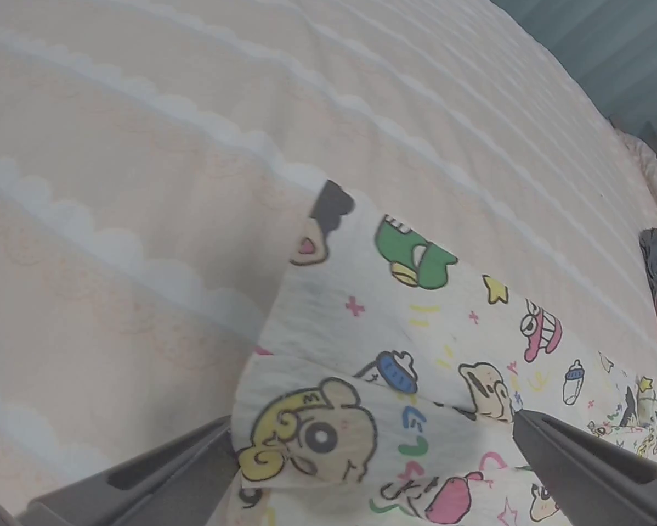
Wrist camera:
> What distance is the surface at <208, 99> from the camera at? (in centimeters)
14.7 centimeters
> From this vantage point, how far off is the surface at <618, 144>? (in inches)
25.0 inches
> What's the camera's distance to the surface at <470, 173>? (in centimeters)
20.2 centimeters
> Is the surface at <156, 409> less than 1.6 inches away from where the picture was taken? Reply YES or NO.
NO
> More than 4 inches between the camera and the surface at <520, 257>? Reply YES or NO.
YES
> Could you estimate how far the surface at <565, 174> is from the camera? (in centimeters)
29.2 centimeters
